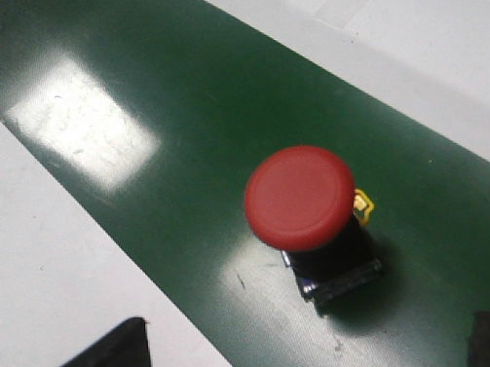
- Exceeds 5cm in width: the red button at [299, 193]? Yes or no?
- No
